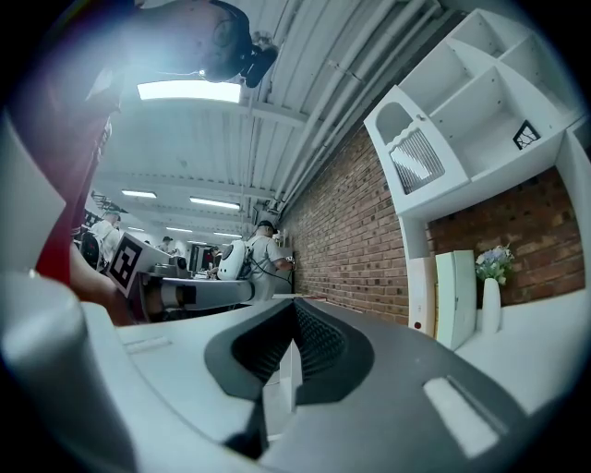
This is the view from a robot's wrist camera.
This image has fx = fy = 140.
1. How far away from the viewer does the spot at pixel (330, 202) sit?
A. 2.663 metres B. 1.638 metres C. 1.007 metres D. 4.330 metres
B. 1.638 metres
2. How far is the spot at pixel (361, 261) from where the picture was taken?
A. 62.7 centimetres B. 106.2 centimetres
B. 106.2 centimetres
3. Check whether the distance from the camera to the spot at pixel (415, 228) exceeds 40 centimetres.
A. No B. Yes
B. Yes
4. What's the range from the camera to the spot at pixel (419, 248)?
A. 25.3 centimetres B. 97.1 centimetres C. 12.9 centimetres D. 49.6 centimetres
D. 49.6 centimetres
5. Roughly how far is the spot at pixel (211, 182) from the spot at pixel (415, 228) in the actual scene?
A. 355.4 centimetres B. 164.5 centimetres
A. 355.4 centimetres
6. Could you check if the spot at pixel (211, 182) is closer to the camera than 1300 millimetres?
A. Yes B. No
B. No
